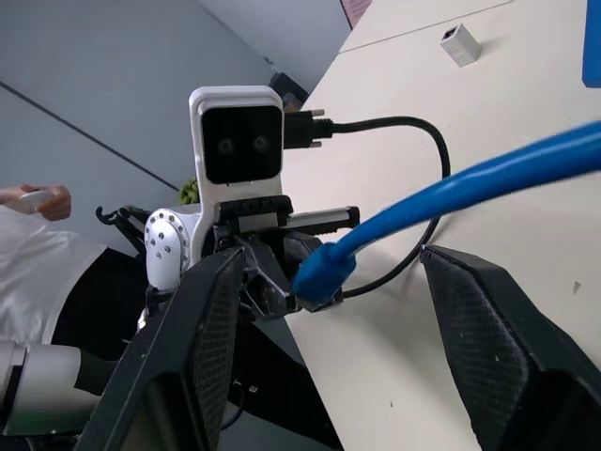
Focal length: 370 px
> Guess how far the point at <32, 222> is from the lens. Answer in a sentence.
The estimated depth of the point at <32, 222> from the camera is 89.0 cm.
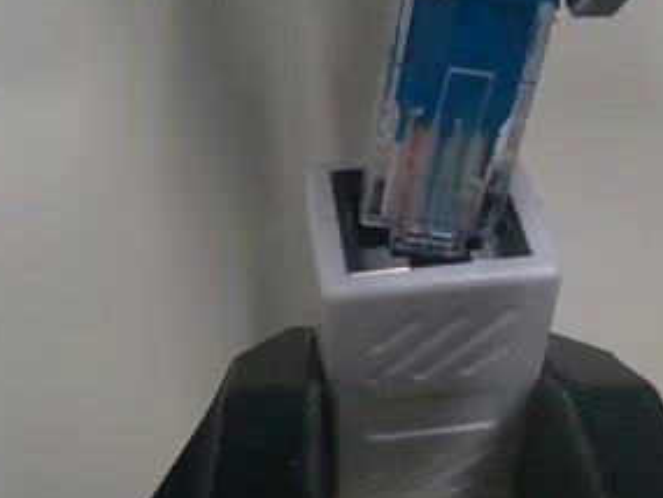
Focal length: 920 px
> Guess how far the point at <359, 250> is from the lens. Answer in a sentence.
The estimated depth of the point at <359, 250> from the camera is 8.0 cm.
